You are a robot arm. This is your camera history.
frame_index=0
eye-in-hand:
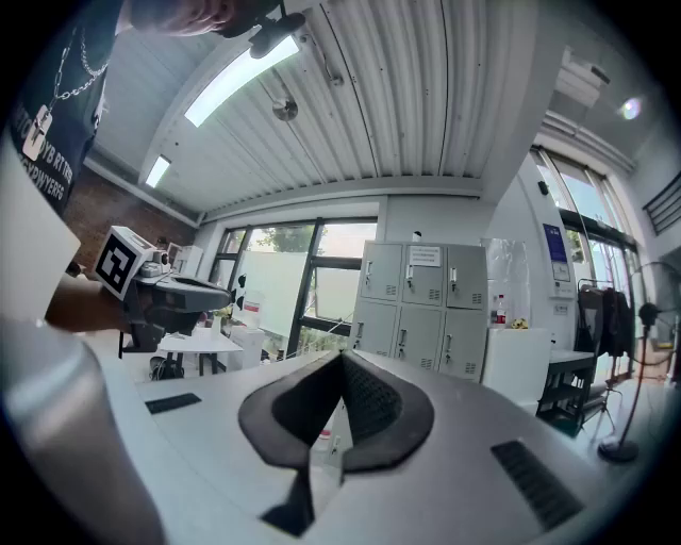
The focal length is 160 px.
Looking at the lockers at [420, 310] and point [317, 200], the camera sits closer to the lockers at [420, 310].
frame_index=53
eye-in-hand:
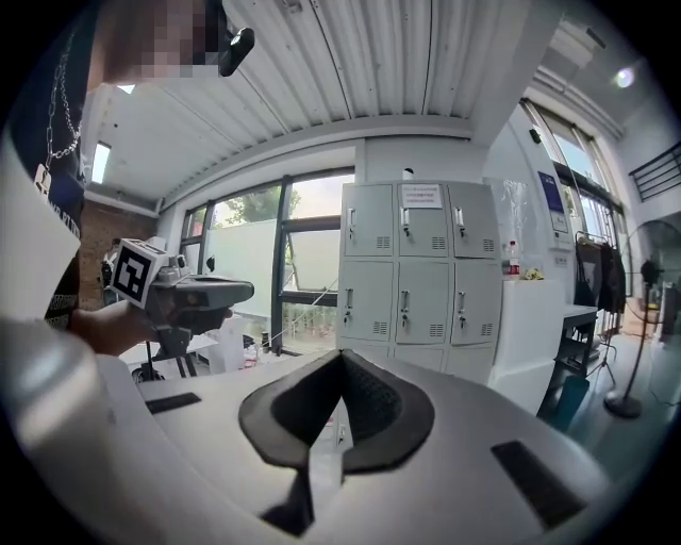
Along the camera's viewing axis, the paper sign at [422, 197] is 2.6 ft out.
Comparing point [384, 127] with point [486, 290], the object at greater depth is point [384, 127].
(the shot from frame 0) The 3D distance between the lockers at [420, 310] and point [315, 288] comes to 4.9 ft.
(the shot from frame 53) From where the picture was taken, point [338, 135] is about 4.5 ft away.
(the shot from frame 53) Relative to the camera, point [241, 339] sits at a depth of 4.9 ft.
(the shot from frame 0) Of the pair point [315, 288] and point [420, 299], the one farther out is point [315, 288].
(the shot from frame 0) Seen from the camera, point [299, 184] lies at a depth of 7.3 ft.
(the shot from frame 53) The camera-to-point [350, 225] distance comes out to 2.9 ft.
